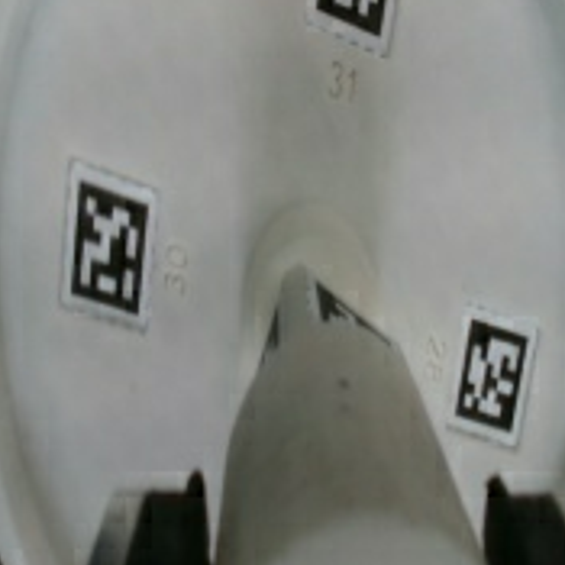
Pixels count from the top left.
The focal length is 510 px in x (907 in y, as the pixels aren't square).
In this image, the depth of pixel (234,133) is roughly 15.4 centimetres.
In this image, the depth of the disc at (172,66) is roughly 15.0 centimetres.
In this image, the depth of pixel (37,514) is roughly 16.4 centimetres.
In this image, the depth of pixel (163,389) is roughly 16.5 centimetres.
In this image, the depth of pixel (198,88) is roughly 15.2 centimetres.
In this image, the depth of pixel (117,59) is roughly 14.9 centimetres.
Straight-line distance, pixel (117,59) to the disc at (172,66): 1.5 centimetres.
